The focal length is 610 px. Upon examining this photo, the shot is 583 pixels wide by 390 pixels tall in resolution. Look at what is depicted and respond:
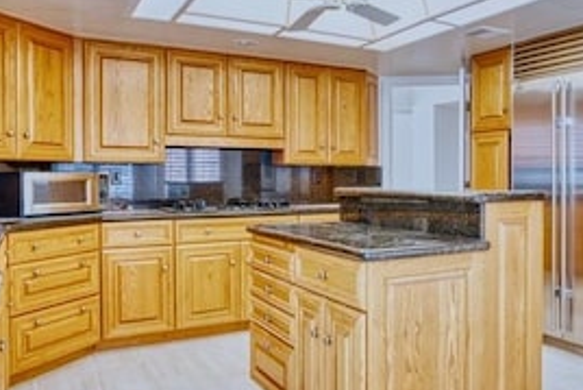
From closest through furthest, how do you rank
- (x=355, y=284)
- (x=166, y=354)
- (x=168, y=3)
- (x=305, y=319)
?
1. (x=355, y=284)
2. (x=305, y=319)
3. (x=168, y=3)
4. (x=166, y=354)

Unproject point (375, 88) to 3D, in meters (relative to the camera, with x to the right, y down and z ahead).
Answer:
(0.83, -1.02, 5.73)

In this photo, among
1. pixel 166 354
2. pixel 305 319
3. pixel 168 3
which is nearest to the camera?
pixel 305 319

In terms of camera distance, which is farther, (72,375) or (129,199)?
(129,199)

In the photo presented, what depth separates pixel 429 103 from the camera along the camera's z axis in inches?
325

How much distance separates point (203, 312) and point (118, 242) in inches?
30.4

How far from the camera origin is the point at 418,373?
234 centimetres

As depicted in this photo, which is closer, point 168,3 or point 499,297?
point 499,297

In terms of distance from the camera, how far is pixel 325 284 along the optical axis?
2493 mm

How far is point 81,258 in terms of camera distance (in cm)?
427

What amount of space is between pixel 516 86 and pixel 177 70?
2.57 m

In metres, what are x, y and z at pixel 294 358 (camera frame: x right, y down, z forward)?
(0.04, 0.74, 2.80)

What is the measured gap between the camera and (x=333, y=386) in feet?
7.98

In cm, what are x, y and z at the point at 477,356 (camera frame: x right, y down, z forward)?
(79, 68, 245)

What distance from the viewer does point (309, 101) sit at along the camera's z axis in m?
5.35

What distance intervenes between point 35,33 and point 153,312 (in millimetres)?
1985

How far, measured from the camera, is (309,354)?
2644 millimetres

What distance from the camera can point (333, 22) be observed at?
3.99m

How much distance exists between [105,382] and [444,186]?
581 cm

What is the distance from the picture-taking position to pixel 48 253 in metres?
4.02

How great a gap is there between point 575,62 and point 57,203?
352 centimetres

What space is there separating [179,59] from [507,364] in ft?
11.3

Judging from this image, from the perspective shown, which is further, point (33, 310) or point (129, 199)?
point (129, 199)
